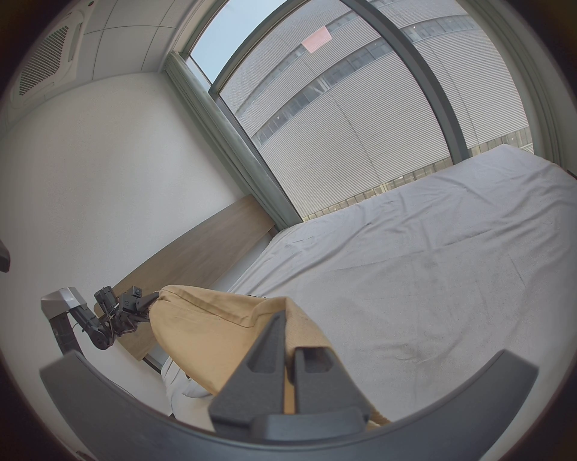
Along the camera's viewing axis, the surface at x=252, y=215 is 1.412 m out.
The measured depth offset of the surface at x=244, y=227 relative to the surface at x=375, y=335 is 1.038 m.
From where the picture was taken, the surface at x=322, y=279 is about 0.571 m away.
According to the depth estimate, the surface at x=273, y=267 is 0.908 m from the camera.
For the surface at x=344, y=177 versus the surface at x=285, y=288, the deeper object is the surface at x=344, y=177.
